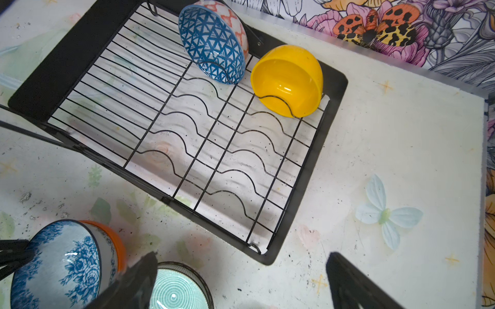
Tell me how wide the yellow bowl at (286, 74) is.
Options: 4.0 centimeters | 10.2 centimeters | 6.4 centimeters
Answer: 10.2 centimeters
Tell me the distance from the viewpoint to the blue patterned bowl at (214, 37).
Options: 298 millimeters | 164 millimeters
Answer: 298 millimeters
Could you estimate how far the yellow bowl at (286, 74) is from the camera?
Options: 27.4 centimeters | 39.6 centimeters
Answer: 27.4 centimeters
